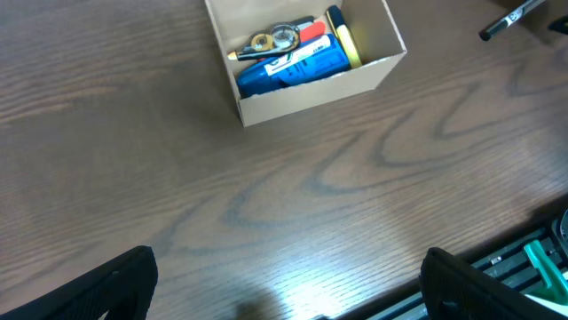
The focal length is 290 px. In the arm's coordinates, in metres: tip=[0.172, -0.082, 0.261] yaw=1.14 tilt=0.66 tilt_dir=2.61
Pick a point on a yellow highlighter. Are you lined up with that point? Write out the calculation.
Yellow highlighter: pixel (338, 26)
Spot straight below the gripper: (268, 230)
Offset right in the picture: about 0.091 m
Offset up in the picture: about 0.273 m
Picture right, in the arm's axes = (cos(yaw), sin(yaw)) = (cos(1.14), sin(1.14)) = (0.418, 0.909)
Picture up, in the arm's axes = (-sin(yaw), cos(yaw)) = (-0.909, 0.418)
Move = offset right * picture right + offset up * picture up = 0.091 * (0.418, 0.909) + 0.273 * (-0.909, 0.418) = (-0.210, 0.197) m
Target = tip + move = (0.172, -0.082) + (-0.210, 0.197) = (-0.038, 0.115) m
Distance to move = sqrt((-0.210)^2 + 0.197^2) = 0.288 m
Lined up (within 0.02 m)? 0.288 >= 0.02, so no
